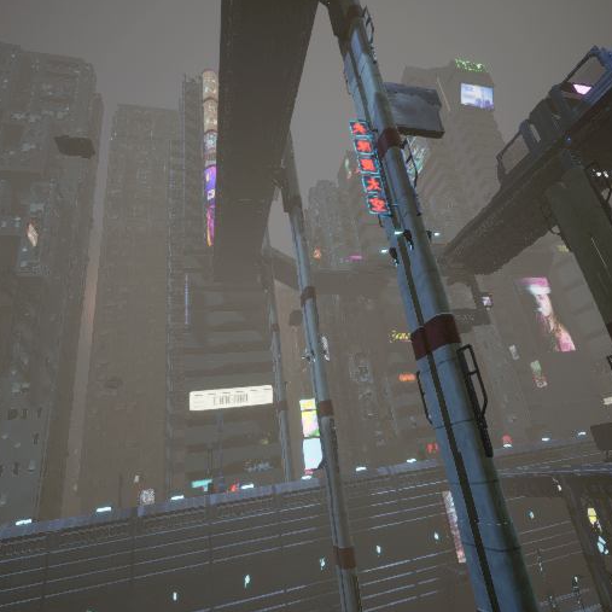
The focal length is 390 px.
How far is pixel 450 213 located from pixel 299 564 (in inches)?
2521

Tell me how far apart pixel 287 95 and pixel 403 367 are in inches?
1534

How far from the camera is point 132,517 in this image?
3317 centimetres

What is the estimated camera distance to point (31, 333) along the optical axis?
50.2 meters

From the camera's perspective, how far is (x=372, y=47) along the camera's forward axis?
18.8m

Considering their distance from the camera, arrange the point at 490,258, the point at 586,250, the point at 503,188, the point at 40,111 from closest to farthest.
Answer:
1. the point at 586,250
2. the point at 503,188
3. the point at 490,258
4. the point at 40,111

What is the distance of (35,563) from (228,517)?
14378 millimetres

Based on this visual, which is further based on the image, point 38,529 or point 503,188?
point 38,529

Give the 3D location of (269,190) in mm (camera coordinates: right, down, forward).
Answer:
(-3596, -11863, 39644)

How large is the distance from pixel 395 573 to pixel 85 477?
54.4 meters

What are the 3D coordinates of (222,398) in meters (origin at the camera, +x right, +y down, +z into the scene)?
(-10.30, 11.64, 48.90)

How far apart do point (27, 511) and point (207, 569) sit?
79.2 feet

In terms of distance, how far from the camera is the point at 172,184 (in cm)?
6607

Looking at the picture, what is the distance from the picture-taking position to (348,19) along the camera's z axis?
20.7 metres

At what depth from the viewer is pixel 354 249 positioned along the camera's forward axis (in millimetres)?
65242

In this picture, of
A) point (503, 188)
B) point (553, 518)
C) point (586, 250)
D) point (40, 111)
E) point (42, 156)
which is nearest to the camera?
point (586, 250)

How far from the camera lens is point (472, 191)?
77.6 metres

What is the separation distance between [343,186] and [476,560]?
68046mm

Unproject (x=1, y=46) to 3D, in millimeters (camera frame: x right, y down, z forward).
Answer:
(-50386, -43178, 66042)

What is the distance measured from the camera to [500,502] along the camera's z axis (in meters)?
11.3

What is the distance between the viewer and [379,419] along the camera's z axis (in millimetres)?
52376

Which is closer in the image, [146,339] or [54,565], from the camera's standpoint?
[54,565]

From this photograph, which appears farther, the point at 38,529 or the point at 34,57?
the point at 34,57
